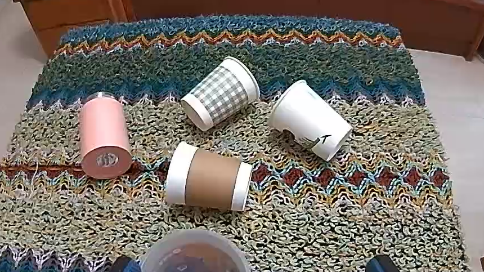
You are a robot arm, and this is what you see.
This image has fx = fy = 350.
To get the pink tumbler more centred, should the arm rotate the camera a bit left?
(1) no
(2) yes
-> 2
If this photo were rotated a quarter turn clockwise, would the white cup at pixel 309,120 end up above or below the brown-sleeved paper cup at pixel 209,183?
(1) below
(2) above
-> 1
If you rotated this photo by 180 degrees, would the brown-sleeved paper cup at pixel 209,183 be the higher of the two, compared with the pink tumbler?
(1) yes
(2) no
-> 1
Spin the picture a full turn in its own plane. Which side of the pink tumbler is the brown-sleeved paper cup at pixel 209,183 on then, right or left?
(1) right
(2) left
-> 1
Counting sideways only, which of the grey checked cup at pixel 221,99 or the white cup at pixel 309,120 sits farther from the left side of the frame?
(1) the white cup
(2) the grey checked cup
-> 1
